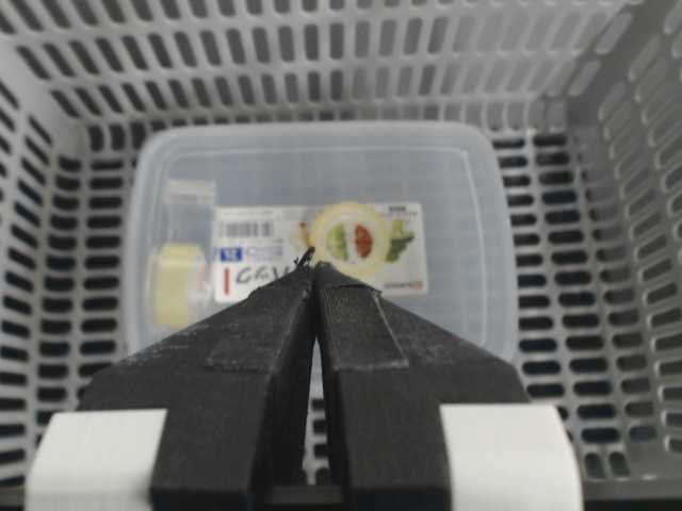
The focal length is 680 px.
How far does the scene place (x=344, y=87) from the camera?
1.497 feet

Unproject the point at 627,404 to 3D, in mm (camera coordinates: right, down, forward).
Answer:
(185, 95, 418)

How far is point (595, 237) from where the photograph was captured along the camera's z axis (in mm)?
455

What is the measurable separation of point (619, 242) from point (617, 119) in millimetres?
80

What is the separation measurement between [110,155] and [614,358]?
0.362m

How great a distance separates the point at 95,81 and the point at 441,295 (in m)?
0.261

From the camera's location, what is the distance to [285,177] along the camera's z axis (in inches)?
15.03

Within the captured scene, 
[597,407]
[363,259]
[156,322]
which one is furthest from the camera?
[597,407]

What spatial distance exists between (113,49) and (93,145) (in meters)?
0.088

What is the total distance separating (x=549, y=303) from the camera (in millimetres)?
439

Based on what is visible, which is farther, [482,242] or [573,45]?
[573,45]

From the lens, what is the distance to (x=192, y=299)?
324 millimetres

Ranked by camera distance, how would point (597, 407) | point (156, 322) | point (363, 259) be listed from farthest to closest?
point (597, 407)
point (363, 259)
point (156, 322)

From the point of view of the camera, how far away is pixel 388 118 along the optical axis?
477 millimetres

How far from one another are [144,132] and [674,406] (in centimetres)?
38.2

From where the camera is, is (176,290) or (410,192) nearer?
(176,290)

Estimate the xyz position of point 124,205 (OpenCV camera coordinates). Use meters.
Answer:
(-0.139, -0.031, 0.463)

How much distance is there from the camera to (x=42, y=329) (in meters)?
0.431

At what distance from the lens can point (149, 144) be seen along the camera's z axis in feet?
1.263

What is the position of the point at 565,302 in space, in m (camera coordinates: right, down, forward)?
(0.154, 0.034, 0.441)

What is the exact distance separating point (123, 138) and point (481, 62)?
25.3cm

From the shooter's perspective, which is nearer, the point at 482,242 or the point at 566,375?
the point at 482,242

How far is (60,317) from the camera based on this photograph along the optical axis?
43.5cm
